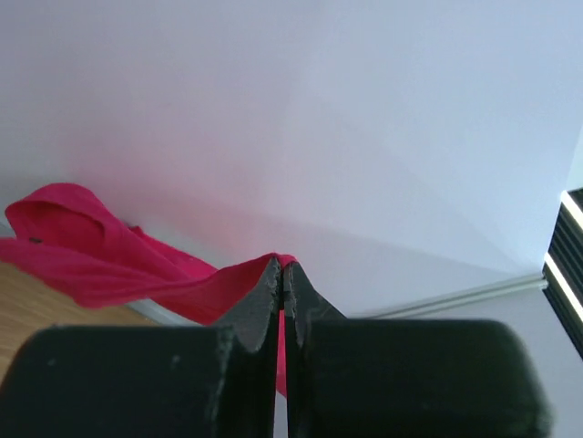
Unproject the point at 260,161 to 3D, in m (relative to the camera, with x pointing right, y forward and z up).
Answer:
(-0.048, 0.547, 0.090)

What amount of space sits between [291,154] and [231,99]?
124 mm

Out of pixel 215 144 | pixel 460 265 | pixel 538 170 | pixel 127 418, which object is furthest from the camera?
pixel 460 265

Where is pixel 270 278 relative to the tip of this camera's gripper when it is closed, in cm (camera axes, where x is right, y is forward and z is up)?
(-0.4, -3.0, -0.1)

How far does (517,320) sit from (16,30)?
1.098 m

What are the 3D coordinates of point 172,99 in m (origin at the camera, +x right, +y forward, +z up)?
(-0.153, 0.455, 0.154)

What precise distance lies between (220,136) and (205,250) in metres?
0.283

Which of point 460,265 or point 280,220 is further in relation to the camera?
point 460,265

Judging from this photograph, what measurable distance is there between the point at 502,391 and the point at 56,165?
621 mm

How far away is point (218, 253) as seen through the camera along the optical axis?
2.374 feet

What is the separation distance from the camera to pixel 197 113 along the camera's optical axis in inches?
18.66

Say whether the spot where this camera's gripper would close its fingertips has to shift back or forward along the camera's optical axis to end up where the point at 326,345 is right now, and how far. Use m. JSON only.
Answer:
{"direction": "back", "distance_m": 0.115}

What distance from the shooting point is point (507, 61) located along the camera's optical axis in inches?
17.63

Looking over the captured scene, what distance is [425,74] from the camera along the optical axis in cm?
45.4

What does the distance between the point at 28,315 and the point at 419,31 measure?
0.726m

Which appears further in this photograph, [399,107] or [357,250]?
[357,250]

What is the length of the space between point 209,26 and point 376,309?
0.816 meters

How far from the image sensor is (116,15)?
375 millimetres

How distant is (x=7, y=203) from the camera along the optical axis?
0.572 m

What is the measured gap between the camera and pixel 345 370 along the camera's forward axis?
3.2cm

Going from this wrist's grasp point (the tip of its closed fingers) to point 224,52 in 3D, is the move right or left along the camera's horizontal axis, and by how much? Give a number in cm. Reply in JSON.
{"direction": "left", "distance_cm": 7.6}

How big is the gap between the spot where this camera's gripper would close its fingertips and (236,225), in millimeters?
521

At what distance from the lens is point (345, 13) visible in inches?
15.34

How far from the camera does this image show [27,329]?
0.590 meters

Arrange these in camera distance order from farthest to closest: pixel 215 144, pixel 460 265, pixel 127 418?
pixel 460 265
pixel 215 144
pixel 127 418

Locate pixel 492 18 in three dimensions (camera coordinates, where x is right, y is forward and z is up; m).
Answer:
(0.230, 0.406, 0.232)
